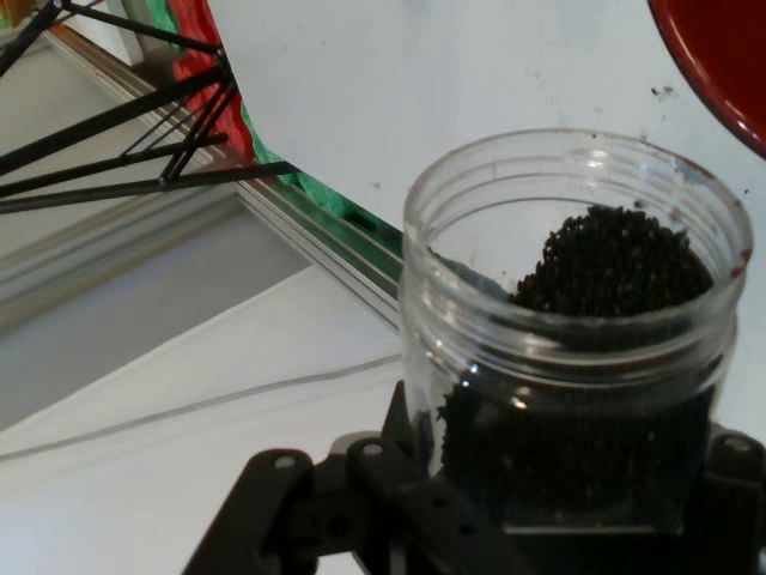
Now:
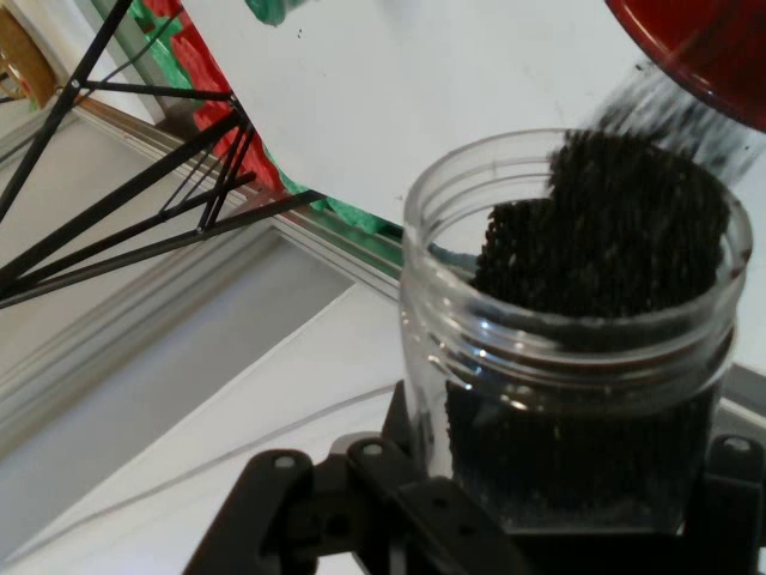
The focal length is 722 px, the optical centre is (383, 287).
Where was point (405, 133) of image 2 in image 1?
[396, 119]
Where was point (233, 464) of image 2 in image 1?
[161, 426]
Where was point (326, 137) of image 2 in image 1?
[312, 109]
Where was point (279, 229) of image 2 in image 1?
[242, 196]
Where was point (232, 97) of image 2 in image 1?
[219, 51]
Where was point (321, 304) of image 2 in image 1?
[273, 279]
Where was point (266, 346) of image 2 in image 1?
[209, 312]
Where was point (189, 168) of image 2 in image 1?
[158, 117]
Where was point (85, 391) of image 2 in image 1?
[11, 326]
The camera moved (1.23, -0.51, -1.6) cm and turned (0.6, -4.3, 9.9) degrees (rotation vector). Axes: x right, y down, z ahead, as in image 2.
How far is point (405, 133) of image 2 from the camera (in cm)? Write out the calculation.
Match in image 1: (396, 119)
Lens distortion: small
With the camera's turn undone = (396, 119) rotated by (-0.6, 4.3, -9.9) degrees = (422, 122)
Shift in x = 422 - 405 = 17 px
Pixels from centre = 422 - 383 = 39 px
Depth = (focal length · move right - pixels from centre · move ahead) / shift = (722 · 1.23 - 39 · (-1.6)) / 17 = (888.06 - (-62.4)) / 17 = 950.46 / 17 = 55.9 cm
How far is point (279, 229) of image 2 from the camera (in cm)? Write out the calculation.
Match in image 1: (242, 196)
Lens distortion: small
With the camera's turn undone = (242, 196) rotated by (-0.6, 4.3, -9.9) degrees = (285, 225)
Shift in x = 285 - 279 = 6 px, too small to triangulate
Estimated depth ≈ 118.3 cm
